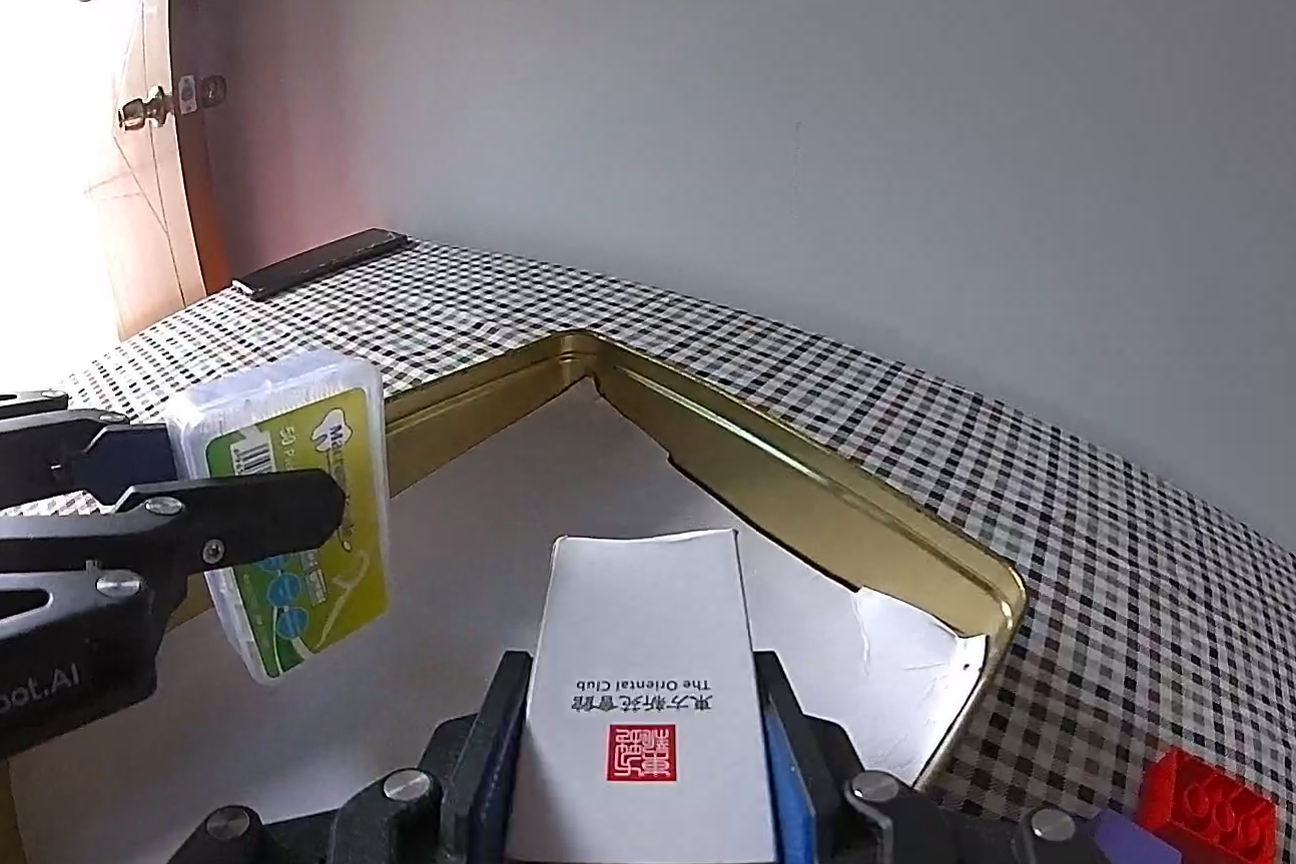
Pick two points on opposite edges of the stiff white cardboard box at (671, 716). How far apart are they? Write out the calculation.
Actual span ≈ 4.0 cm
Opposite edges: (525, 720), (760, 715)
Span in the image = √((760 - 525)² + (720 - 715)²) = 235 px
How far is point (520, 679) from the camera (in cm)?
10.8
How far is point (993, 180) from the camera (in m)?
0.275
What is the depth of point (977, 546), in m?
0.157
